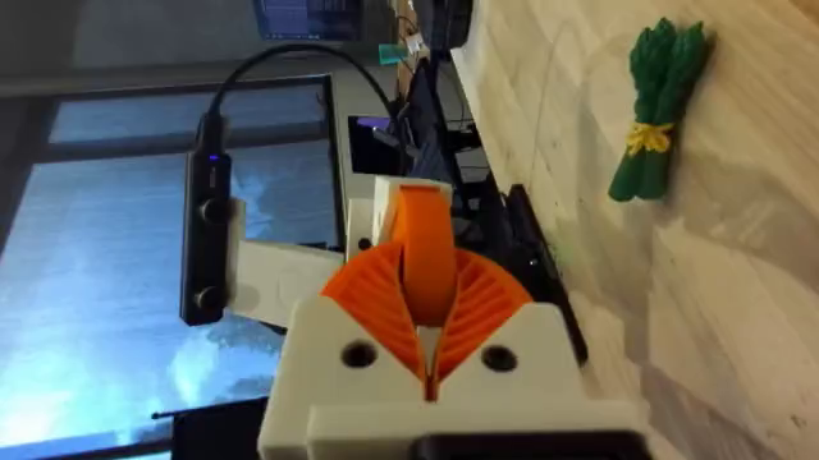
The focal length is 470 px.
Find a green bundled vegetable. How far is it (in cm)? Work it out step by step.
Pixel: (669, 53)
Edge pixels: (624, 201), (675, 31)
Size in pixels = √((675 − 624)² + (201 − 31)²) = 177 px
Real size ≈ 9.3 cm
Depth = focal length × real size / size in pixels = 470 × 9.3 / 177 = 24.7 cm
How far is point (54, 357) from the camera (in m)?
1.773
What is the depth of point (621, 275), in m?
0.332
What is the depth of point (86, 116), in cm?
230.0
